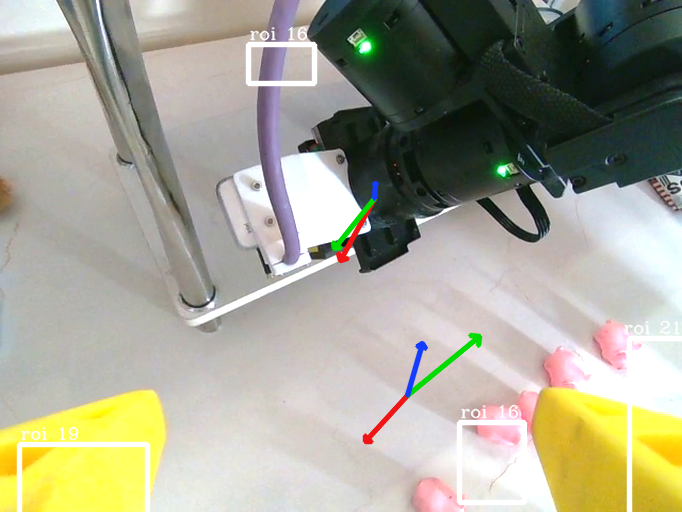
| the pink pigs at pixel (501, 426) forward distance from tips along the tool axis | 8 in. |
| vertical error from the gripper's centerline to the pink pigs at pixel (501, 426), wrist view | Down by 9 in. |
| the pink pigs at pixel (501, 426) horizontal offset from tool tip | Right by 5 in. |
